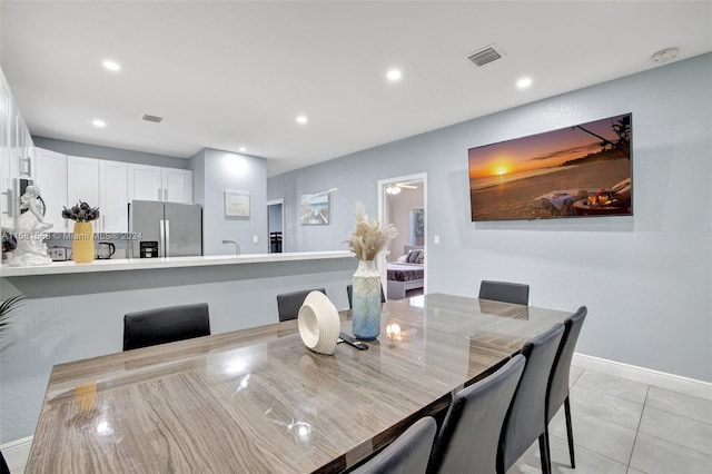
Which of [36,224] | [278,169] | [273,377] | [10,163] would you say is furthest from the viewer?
[278,169]

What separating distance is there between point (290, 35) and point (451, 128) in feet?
8.09

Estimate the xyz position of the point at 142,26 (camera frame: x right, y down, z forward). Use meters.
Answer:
(-1.34, -1.32, 2.02)

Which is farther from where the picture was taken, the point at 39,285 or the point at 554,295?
the point at 554,295

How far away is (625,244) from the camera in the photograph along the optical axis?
278cm

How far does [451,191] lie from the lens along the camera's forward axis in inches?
157

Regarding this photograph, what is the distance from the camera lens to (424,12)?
1.93 metres

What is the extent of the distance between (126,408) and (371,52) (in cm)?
245

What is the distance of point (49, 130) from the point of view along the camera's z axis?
390cm

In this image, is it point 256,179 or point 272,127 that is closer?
point 272,127

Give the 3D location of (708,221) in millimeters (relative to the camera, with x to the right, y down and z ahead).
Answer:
(2657, -113, 2426)

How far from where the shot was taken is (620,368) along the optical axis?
2.79 m

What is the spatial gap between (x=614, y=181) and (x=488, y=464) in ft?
9.11

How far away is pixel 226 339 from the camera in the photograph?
4.82 feet

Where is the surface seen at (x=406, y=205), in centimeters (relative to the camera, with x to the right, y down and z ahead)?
(134, -84, 852)

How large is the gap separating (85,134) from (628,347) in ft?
20.8

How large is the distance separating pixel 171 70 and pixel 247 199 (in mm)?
2654

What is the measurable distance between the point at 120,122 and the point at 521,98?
4.36 m

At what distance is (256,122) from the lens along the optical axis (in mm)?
3758

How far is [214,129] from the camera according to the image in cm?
394

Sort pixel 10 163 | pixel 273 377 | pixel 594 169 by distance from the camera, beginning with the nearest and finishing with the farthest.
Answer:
1. pixel 273 377
2. pixel 10 163
3. pixel 594 169

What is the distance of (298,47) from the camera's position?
2270 millimetres

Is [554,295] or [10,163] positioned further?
[554,295]
